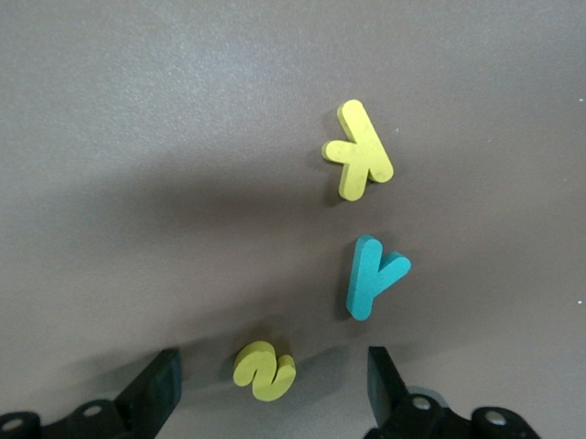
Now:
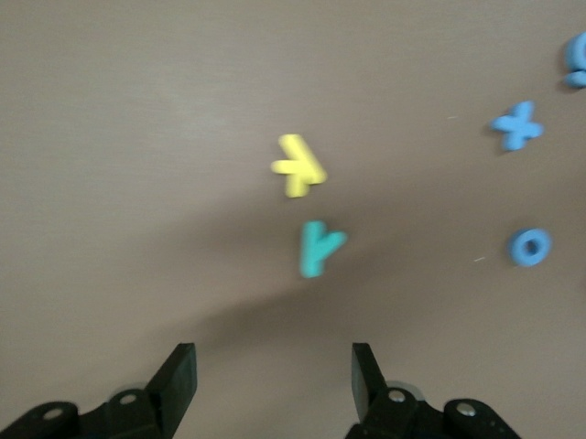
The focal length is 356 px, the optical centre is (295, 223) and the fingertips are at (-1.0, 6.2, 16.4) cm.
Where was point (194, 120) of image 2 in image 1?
[200, 62]
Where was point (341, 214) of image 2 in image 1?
[406, 230]
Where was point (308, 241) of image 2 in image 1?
[363, 266]
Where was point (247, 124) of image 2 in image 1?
[284, 79]
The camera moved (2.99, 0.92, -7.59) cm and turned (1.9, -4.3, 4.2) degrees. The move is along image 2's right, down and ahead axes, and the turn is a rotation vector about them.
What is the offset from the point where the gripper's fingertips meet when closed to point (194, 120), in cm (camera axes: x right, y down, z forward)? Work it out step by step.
Same point in image 1: (200, 62)
Lens distortion: small
Without the rotation = (200, 62) rotated by (-1.9, 4.3, -4.2) degrees = (219, 85)
Shift in y = 85 − 120 = -35 px
Pixels from centre = 85 − 223 = -138 px
Depth = (focal length × move down − pixels from centre × move ahead) / shift = (356 × 0.92 − (-138) × (-7.59)) / (-35) = (327.52 − 1047.42) / (-35) = -719.9 / (-35) = 20.6 cm
Right of the camera = (x − centre x) × depth / focal length = (194 − 295) × 20.6 / 356 = -5.8 cm
Down from the camera = (y − centre y) × depth / focal length = (120 − 223) × 20.6 / 356 = -6.0 cm
Offset = (right, down, depth) − fingertips = (-5.8, -6.0, 20.6) − (-1.0, 6.2, 16.4) = (-4.8, -12.2, 4.2) cm
Is that point where the fingertips would close? no
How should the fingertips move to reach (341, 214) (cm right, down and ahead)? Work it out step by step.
Same point in image 1: (406, 230)
Lens distortion: small
Without the rotation = (406, 230) rotated by (-1.9, 4.3, -4.2) degrees = (437, 233)
Shift in x = 437 − 341 = 96 px
Pixels from centre = 437 − 295 = 142 px
Depth = (focal length × move right − pixels from centre × move ahead) / shift = (356 × 2.99 − 142 × (-7.59)) / 96 = (1064.44 − (-1077.78)) / 96 = 2142.22 / 96 = 22.3 cm
Right of the camera = (x − centre x) × depth / focal length = (341 − 295) × 22.3 / 356 = 2.9 cm
Down from the camera = (y − centre y) × depth / focal length = (214 − 223) × 22.3 / 356 = -0.6 cm
Offset = (right, down, depth) − fingertips = (2.9, -0.6, 22.3) − (-1.0, 6.2, 16.4) = (3.9, -6.8, 5.9) cm
Is that point where the fingertips would close? no
